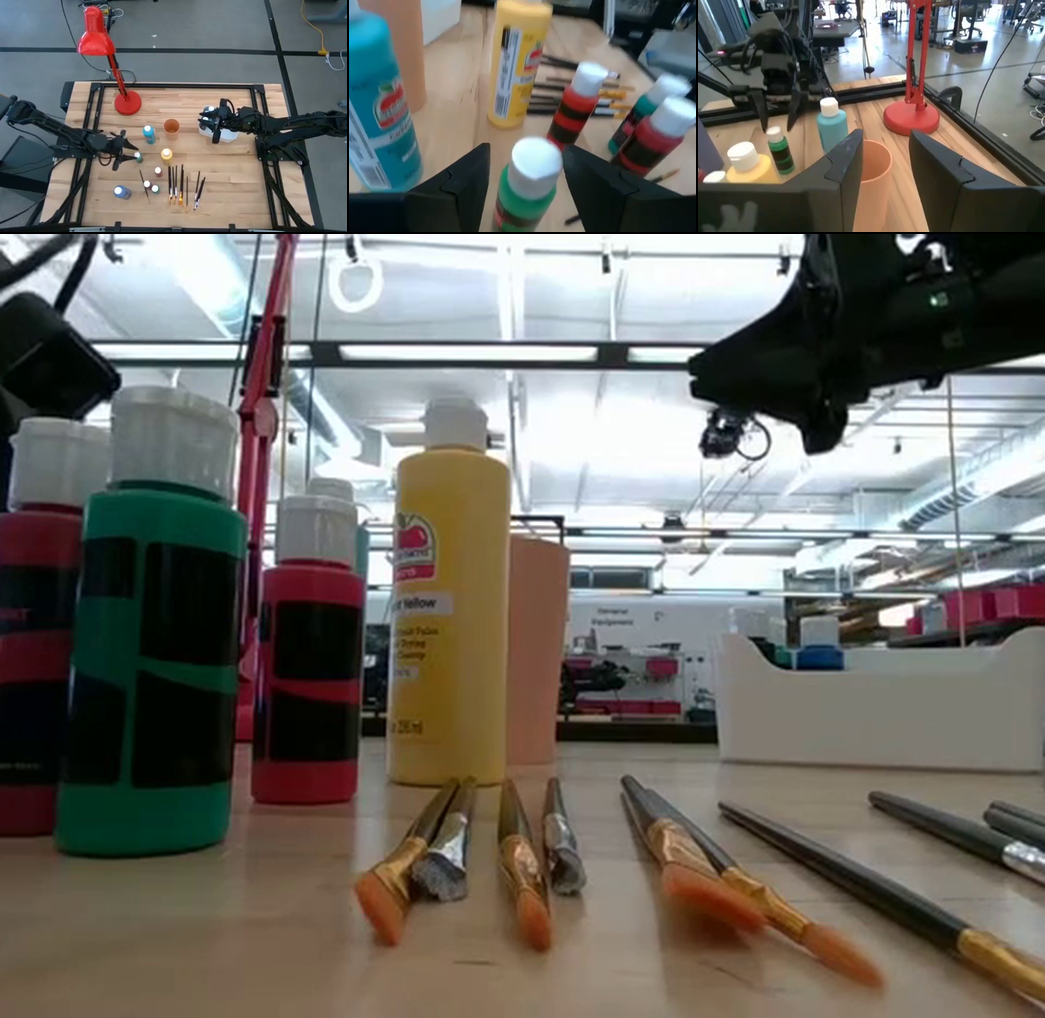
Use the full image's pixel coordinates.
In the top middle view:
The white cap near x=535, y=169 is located 1 centimeter from the end effector's fingertips.
